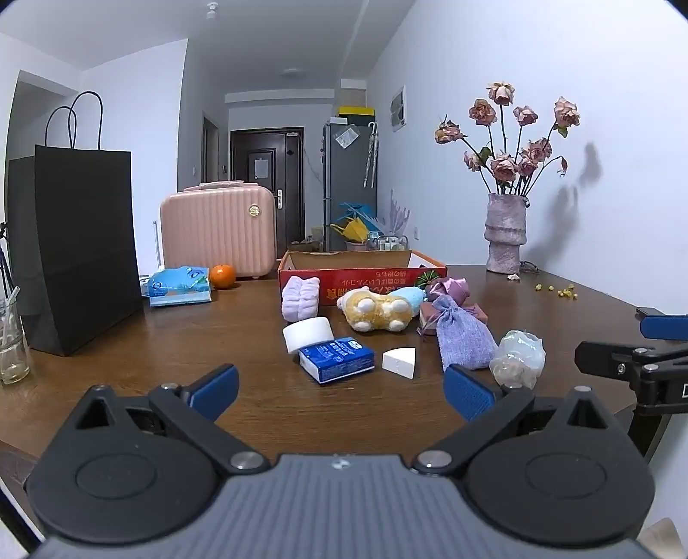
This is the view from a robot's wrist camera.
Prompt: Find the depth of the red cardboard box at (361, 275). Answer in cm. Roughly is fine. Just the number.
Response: 60

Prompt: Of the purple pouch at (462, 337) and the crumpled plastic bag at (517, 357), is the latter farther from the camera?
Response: No.

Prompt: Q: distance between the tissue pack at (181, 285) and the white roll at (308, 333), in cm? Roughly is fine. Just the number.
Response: 36

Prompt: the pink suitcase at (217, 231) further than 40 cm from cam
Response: Yes.

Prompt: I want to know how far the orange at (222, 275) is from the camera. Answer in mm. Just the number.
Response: 714

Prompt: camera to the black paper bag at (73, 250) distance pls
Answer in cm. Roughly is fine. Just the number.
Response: 37

